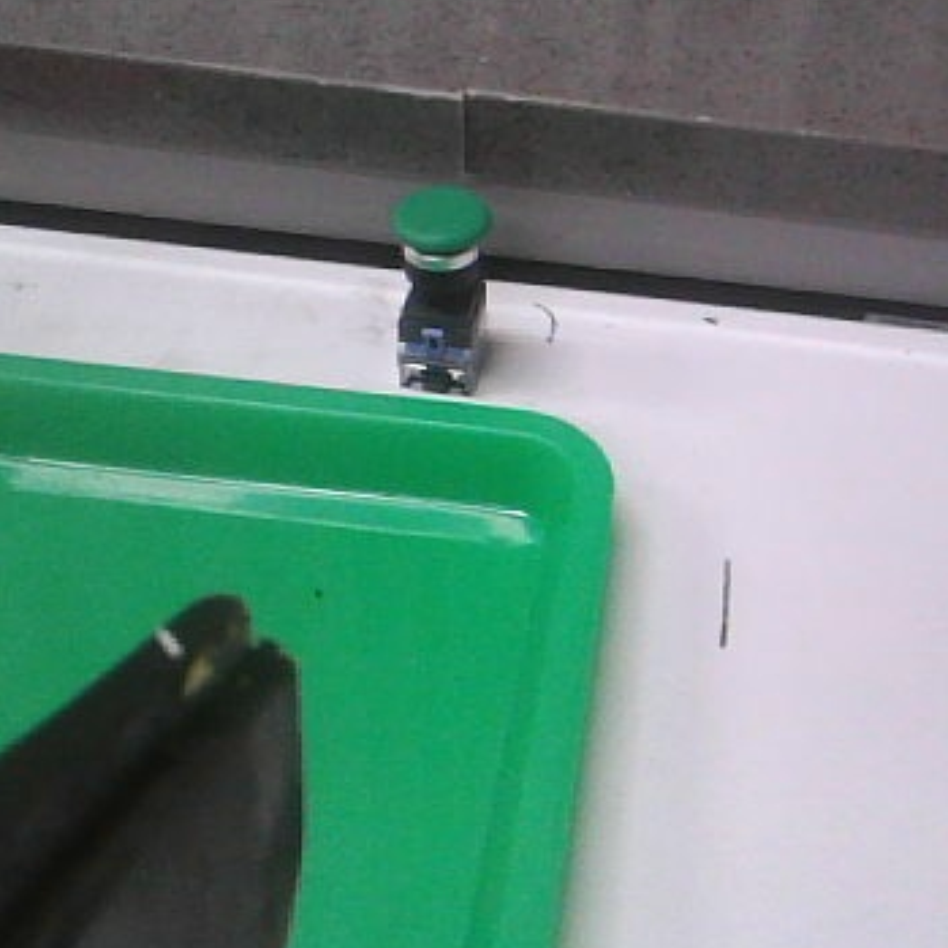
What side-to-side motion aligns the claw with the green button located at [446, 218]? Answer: Left by 7.9 cm
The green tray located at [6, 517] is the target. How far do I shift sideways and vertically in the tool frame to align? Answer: Left by 22.3 cm, down by 15.6 cm
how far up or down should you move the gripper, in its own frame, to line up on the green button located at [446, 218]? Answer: Down by 7.0 cm
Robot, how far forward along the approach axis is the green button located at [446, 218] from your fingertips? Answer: 38.3 cm
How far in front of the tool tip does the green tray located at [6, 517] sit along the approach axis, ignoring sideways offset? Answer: 30.9 cm
